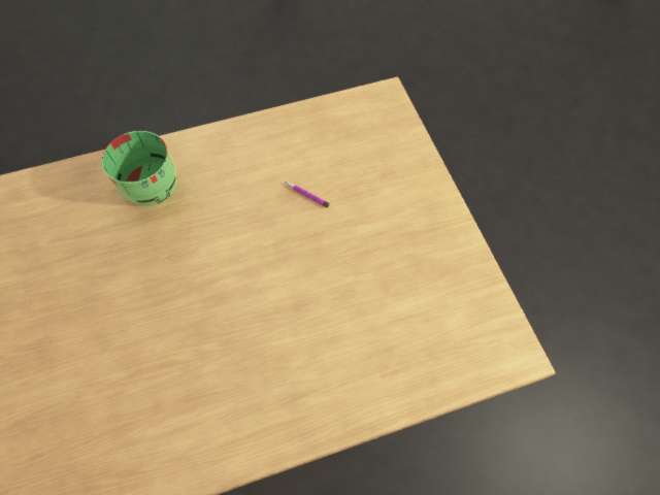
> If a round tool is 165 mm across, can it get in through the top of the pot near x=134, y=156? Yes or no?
no
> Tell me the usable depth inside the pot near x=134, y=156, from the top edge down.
75 mm
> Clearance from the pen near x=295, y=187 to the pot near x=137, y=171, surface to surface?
180 mm
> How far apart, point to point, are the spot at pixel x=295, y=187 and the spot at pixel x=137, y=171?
275 mm
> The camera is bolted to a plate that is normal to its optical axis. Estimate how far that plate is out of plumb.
63°
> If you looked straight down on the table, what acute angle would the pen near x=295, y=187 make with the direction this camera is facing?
57°
